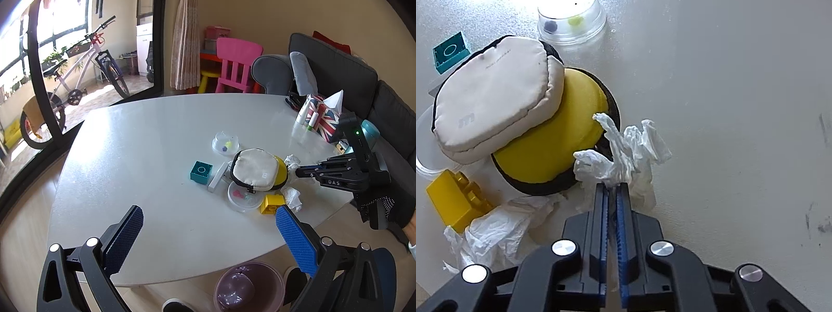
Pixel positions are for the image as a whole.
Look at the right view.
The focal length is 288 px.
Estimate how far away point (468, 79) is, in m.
0.162
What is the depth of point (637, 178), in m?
0.126
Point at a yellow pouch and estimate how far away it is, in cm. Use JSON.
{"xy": [558, 146], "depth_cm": 13.7}
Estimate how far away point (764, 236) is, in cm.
13.6
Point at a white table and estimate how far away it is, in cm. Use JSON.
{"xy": [726, 44], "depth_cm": 20.9}
